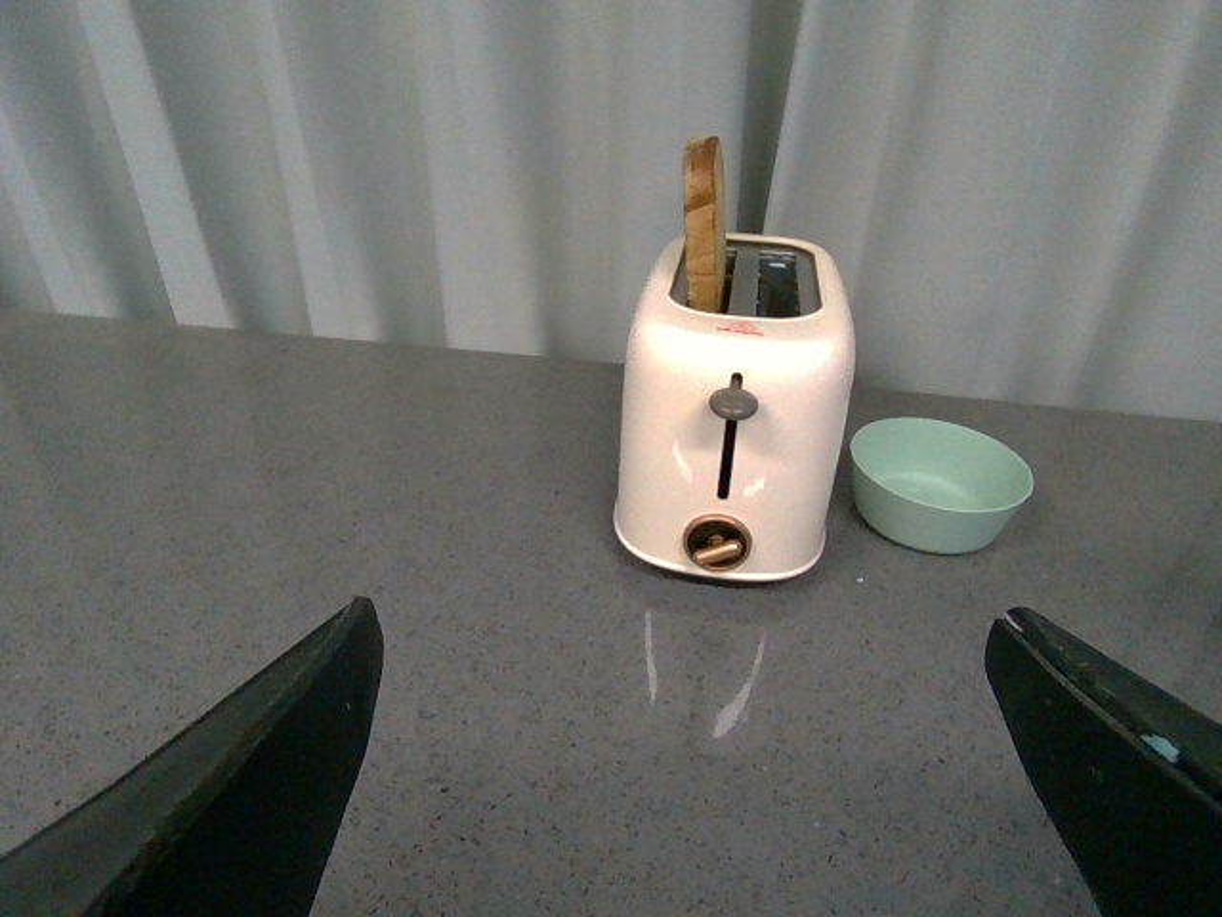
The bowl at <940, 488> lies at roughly 571 millimeters from the camera.
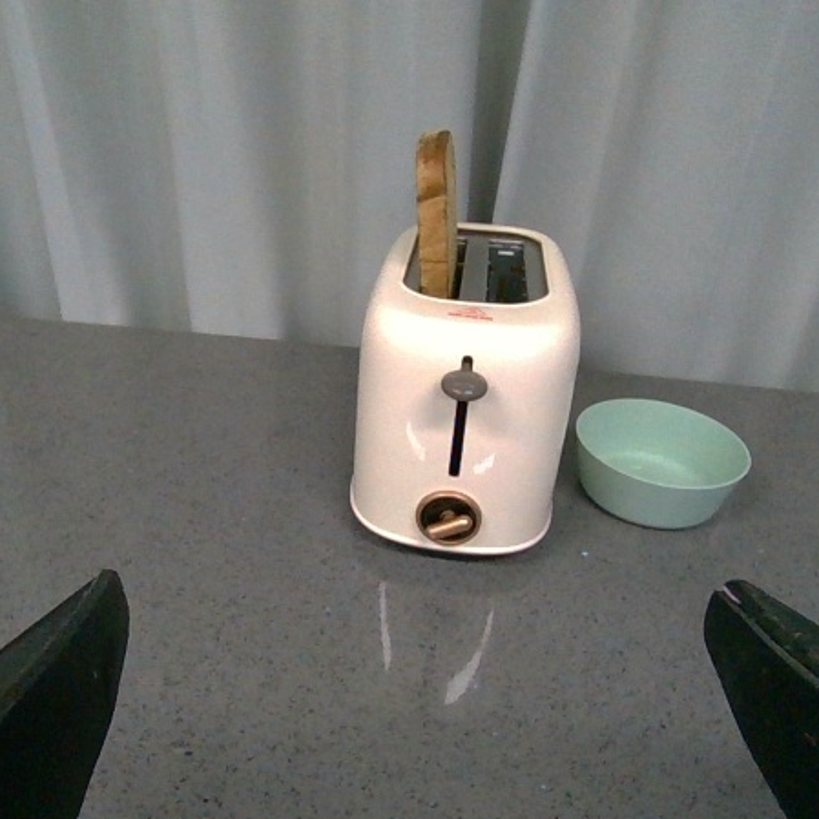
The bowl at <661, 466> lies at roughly 571 millimeters from the camera.
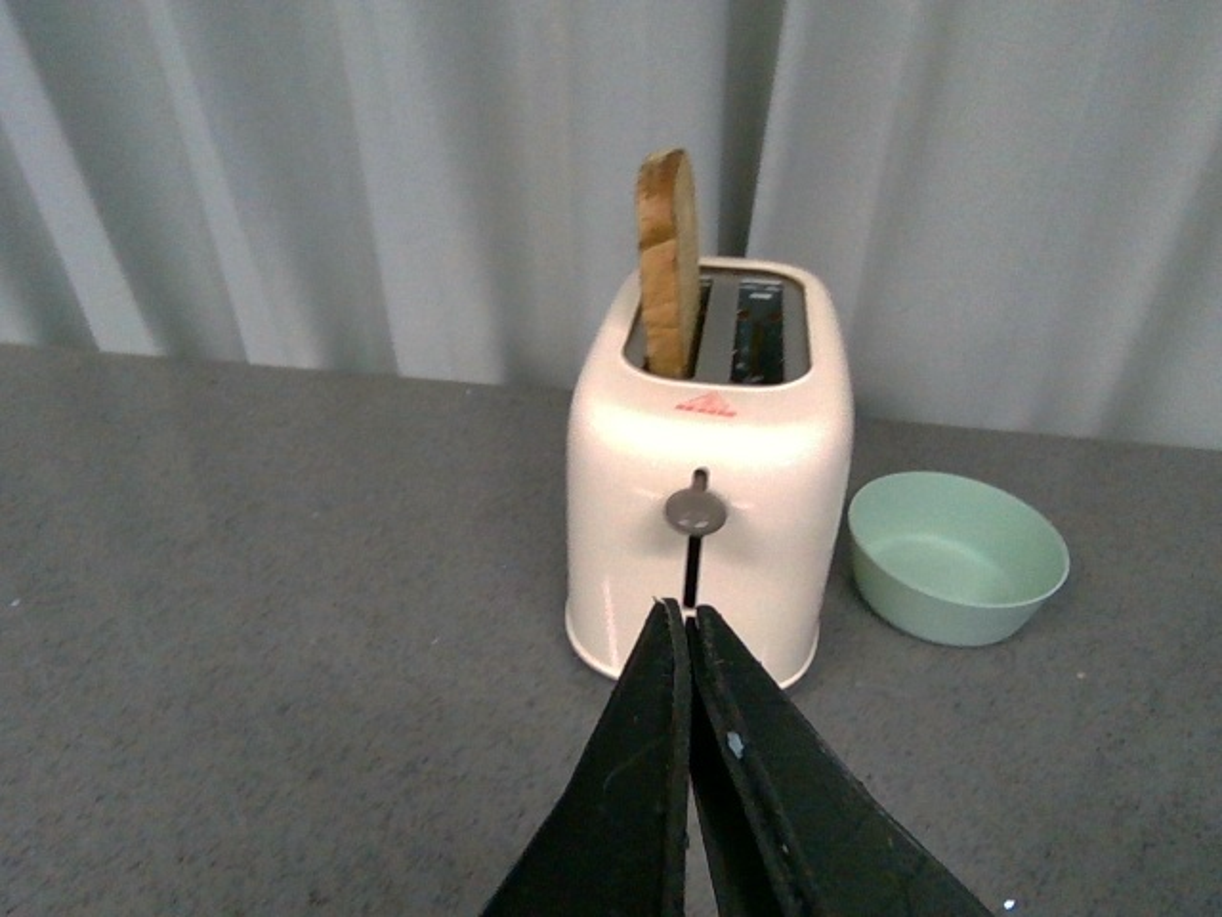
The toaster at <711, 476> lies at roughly 300 millimeters from the camera.
